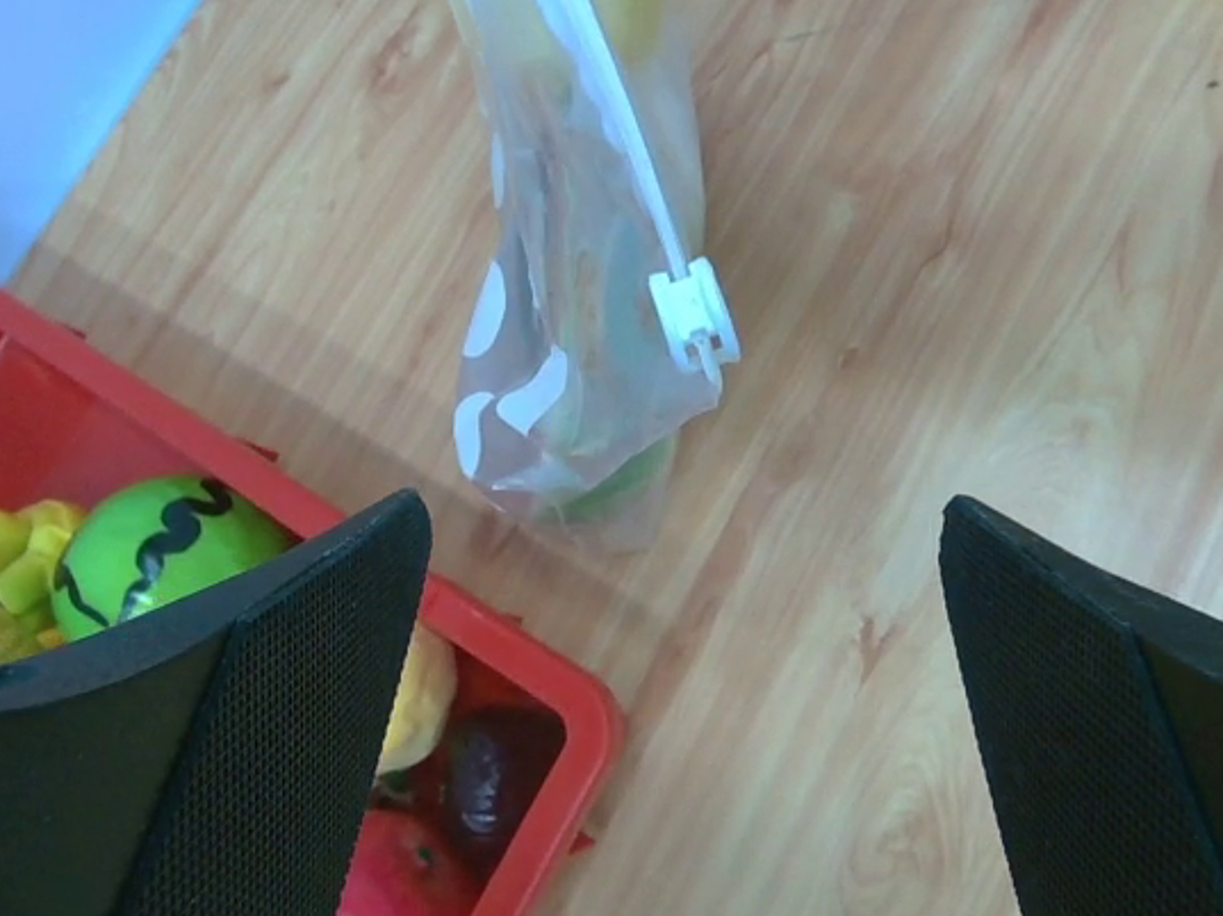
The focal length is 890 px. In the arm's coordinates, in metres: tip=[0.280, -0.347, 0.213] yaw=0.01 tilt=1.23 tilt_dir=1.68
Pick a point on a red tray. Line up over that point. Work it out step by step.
Red tray: at (89, 424)
Going straight down, the gripper lands at: (833, 641)
Offset right in the picture ≈ -0.364 m
Offset up in the picture ≈ 0.111 m
Picture right, in the arm's axes = (cos(yaw), sin(yaw)) = (cos(0.01), sin(0.01)) = (1.000, 0.010)
Picture up, in the arm's axes = (-sin(yaw), cos(yaw)) = (-0.010, 1.000)
Move = offset right × picture right + offset up × picture up = -0.364 × (1.000, 0.010) + 0.111 × (-0.010, 1.000) = (-0.365, 0.107) m
Target = tip + move = (0.280, -0.347) + (-0.365, 0.107) = (-0.085, -0.240) m
Length of the move = √((-0.365)² + 0.107²) = 0.380 m
Lined up before moving (within 0.02 m)? 0.380 ≥ 0.02, so no
